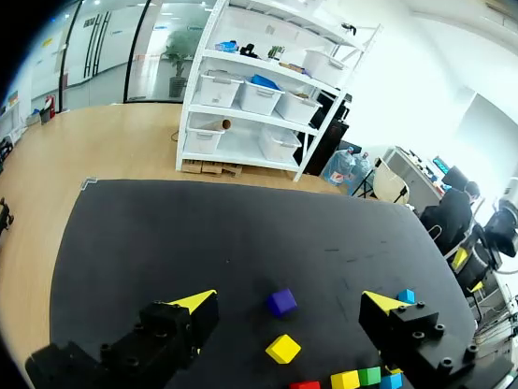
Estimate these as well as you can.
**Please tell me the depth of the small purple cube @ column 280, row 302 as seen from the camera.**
The depth is 25.8 centimeters.

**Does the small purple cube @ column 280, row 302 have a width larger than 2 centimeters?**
yes

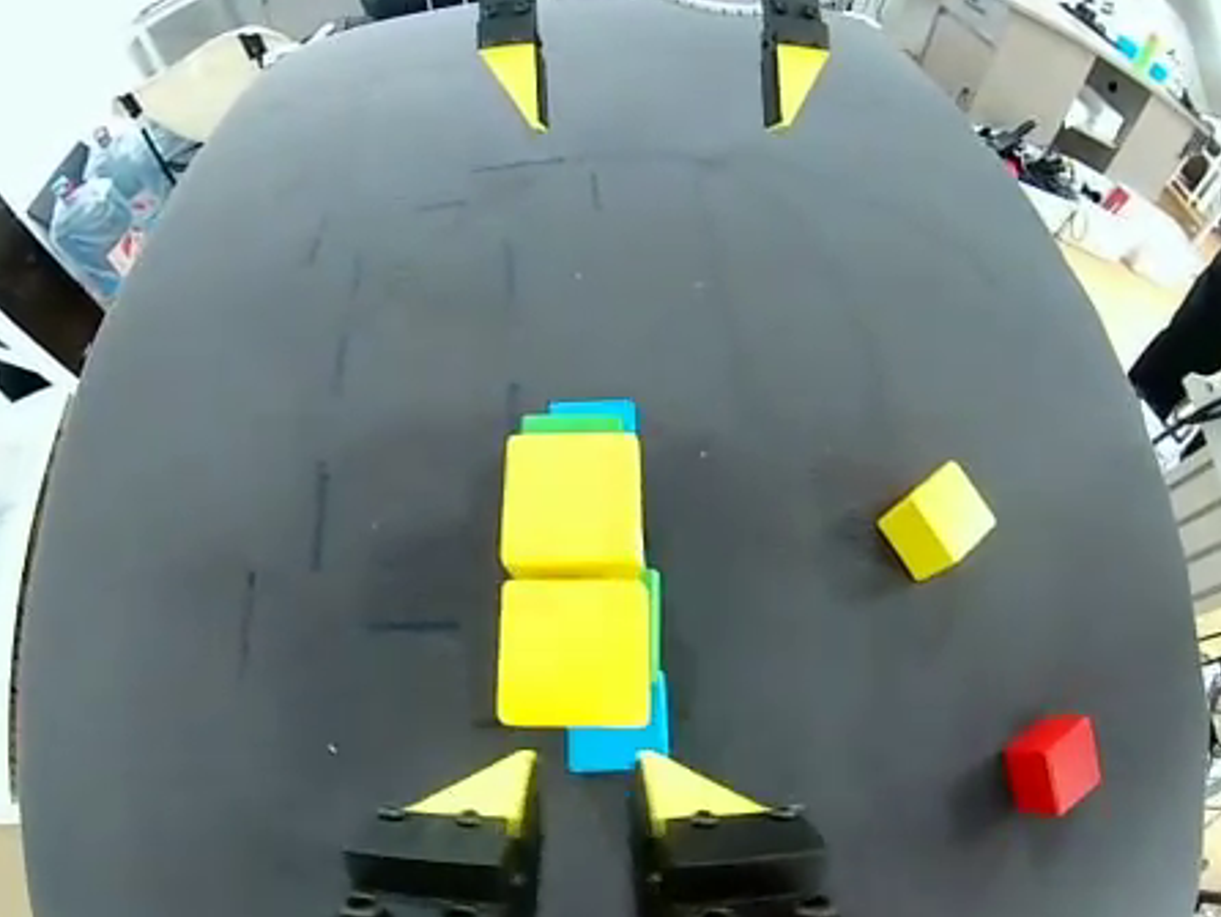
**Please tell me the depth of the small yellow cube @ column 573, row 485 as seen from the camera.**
The depth is 12.7 centimeters.

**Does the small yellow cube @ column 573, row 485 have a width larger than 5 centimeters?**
no

